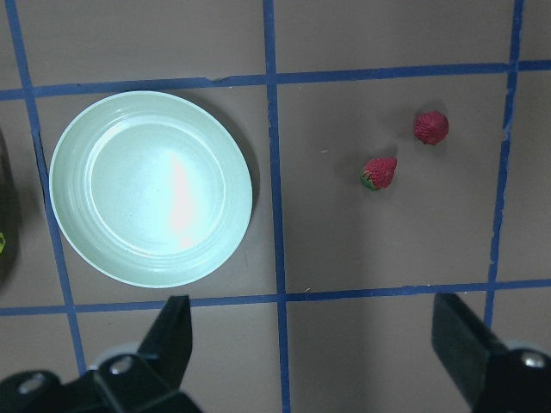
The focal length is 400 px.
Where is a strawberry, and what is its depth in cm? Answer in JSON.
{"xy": [377, 174], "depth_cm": 39.8}
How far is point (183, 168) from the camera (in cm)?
41.4
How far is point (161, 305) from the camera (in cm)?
46.2
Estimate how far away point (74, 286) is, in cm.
45.3
